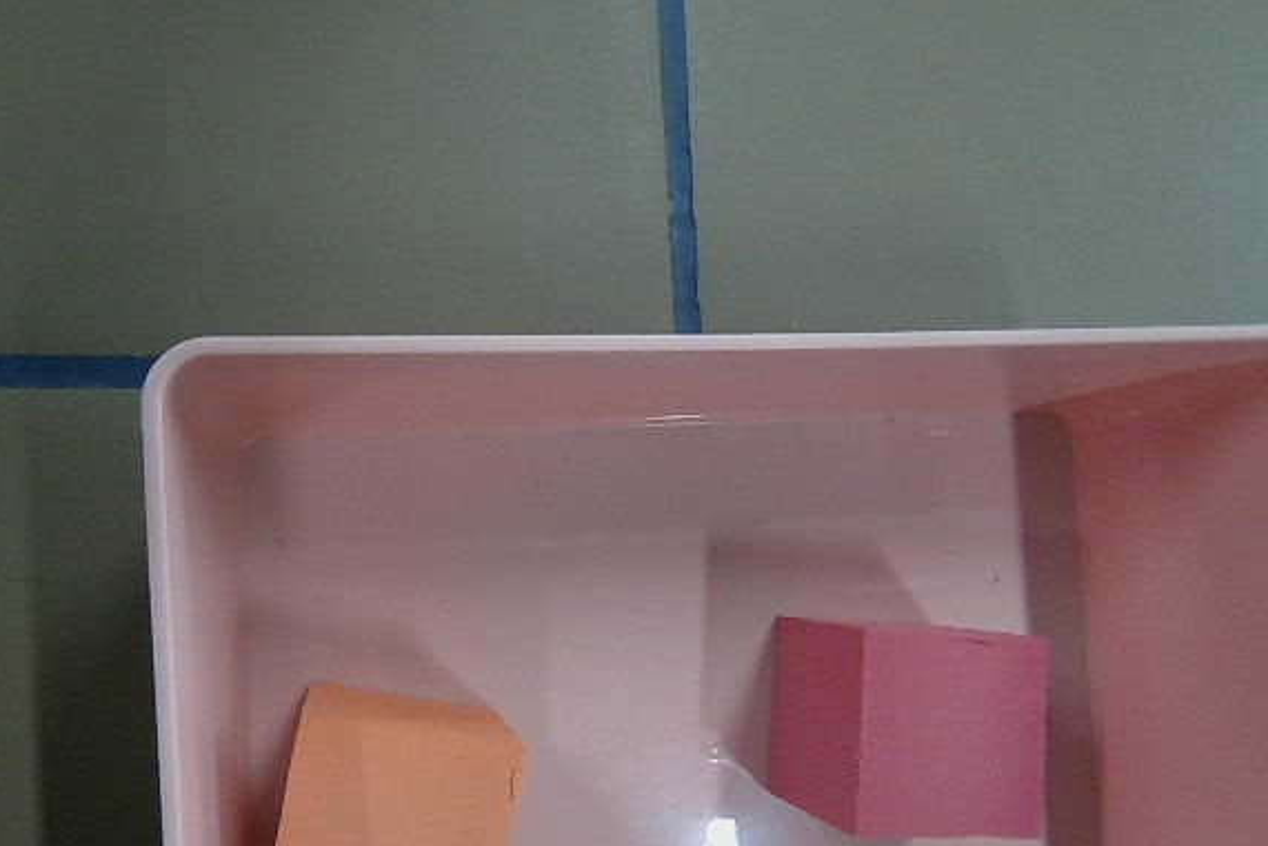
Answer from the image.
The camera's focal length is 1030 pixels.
The true width of the red block at <904, 727> is 3.3 inches.
In this image, the depth of the red block at <904, 727> is roughly 12.0 inches.
